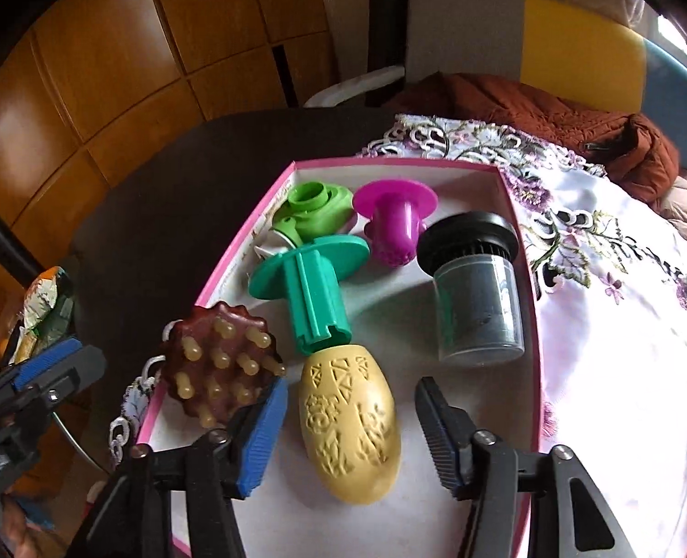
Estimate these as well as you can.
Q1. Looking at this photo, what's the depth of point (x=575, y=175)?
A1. Roughly 23.5 cm.

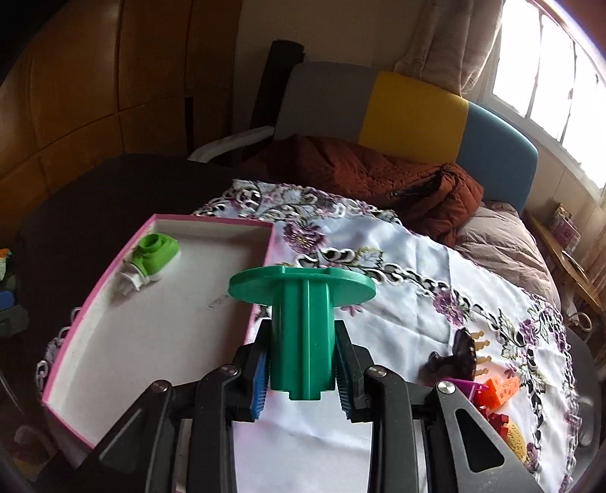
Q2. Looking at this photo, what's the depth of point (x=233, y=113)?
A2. Roughly 120.6 cm.

